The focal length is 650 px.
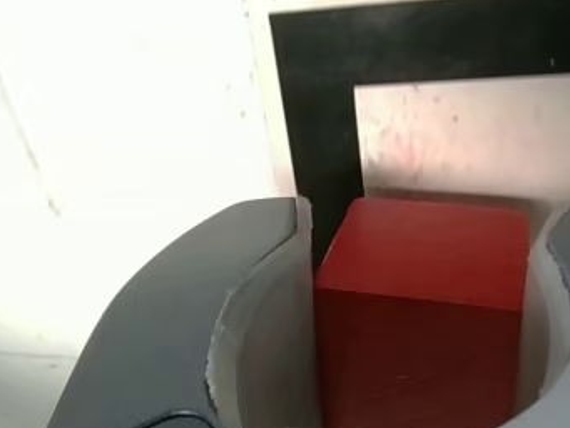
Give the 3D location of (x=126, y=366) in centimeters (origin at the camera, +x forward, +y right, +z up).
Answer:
(8.2, -2.0, -1.9)

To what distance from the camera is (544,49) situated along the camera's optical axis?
0.141 meters

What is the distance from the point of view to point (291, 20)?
0.153 m

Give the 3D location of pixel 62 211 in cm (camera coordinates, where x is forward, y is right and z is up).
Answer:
(20.0, -6.7, 0.0)

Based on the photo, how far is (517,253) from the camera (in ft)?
0.407

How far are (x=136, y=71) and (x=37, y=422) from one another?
0.159 m

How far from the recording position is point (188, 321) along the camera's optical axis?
0.087m

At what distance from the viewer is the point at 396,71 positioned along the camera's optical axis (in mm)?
152

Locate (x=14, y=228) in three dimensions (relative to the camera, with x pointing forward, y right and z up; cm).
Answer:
(20.9, -8.5, -0.5)

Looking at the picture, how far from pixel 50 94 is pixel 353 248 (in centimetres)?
9.9

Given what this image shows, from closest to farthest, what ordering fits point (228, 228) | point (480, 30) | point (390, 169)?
point (228, 228)
point (480, 30)
point (390, 169)

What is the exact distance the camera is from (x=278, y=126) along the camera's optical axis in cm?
16.7

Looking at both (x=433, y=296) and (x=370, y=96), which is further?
(x=370, y=96)

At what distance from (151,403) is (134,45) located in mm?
113

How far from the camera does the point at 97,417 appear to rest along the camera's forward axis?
0.075 metres

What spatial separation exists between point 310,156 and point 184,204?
0.041 m

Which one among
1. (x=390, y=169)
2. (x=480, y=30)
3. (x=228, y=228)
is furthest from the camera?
(x=390, y=169)

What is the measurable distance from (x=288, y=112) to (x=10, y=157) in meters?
0.087

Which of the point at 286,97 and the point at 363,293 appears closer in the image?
the point at 363,293

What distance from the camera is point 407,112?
0.156m

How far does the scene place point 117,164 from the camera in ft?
0.610

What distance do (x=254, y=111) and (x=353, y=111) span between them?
0.082ft

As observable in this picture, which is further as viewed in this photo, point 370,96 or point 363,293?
point 370,96
